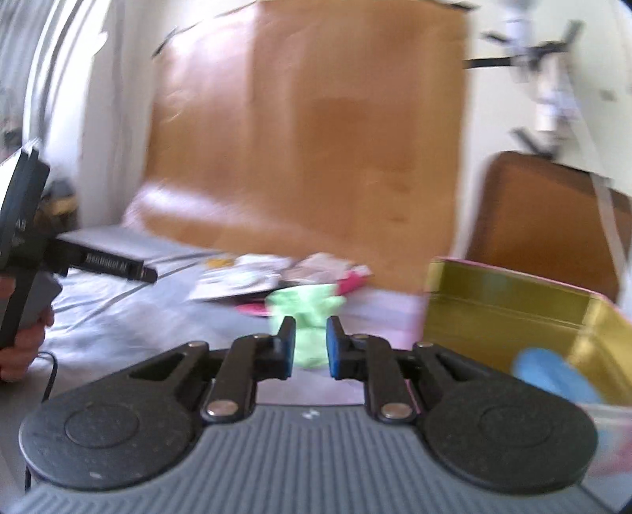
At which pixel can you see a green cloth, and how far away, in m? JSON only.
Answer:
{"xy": [308, 312], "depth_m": 0.287}

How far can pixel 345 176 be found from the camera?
0.494 metres

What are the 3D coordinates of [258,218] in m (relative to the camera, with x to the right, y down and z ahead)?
(-0.107, -0.070, 0.575)

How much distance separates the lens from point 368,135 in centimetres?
45.9

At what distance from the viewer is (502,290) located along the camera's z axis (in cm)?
36.1

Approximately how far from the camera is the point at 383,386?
6.3cm

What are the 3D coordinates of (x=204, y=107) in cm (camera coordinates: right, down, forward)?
(-24.4, -33.2, 57.0)

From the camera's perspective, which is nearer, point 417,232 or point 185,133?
point 417,232

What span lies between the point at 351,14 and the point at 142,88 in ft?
2.057

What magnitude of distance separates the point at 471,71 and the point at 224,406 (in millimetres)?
546

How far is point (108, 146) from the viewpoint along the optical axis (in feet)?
2.291

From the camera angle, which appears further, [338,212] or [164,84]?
[164,84]

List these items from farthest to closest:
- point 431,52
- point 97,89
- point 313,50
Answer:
1. point 97,89
2. point 313,50
3. point 431,52

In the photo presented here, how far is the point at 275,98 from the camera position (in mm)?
497

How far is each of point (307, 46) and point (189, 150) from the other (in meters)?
0.362

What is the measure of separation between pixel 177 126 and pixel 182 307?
1.696 feet

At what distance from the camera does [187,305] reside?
0.318 meters

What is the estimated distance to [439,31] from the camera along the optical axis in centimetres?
35.4
